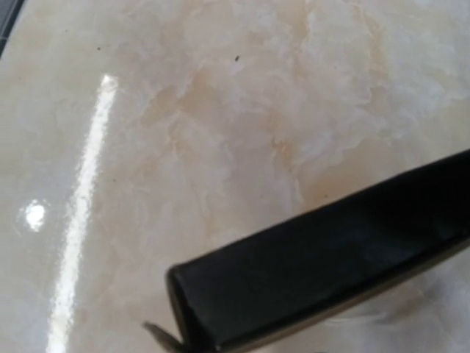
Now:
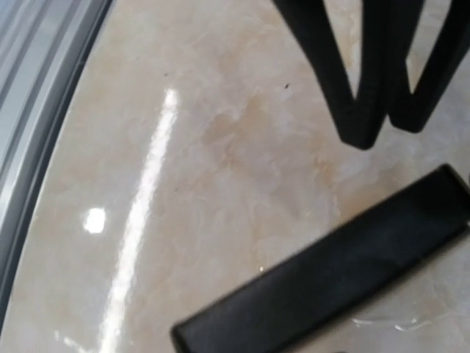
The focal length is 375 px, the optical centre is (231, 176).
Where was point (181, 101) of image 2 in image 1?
[117, 78]
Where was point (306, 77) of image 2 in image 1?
[259, 48]
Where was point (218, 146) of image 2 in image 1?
[161, 128]
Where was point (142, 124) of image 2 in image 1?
[72, 106]
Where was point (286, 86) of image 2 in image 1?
[236, 58]
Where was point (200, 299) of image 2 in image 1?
[149, 307]
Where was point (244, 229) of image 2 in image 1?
[196, 222]
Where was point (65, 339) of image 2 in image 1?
out of view
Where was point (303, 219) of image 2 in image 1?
[262, 208]
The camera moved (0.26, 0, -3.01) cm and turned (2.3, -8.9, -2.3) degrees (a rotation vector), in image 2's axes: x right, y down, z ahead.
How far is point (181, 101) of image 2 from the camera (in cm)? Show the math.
Same point in image 1: (117, 78)
Lens distortion: small
Without the rotation = (117, 78) rotated by (-2.3, 8.9, 2.3) degrees = (183, 94)
Shift in y = 94 − 101 = -7 px, too small to triangulate
Depth ≈ 24.9 cm
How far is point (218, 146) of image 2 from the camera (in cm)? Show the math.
Same point in image 1: (161, 128)
Lens distortion: small
Without the rotation = (161, 128) rotated by (-2.3, 8.9, 2.3) degrees = (222, 142)
Shift in x = 222 − 218 = 4 px, too small to triangulate
Depth ≈ 23.7 cm
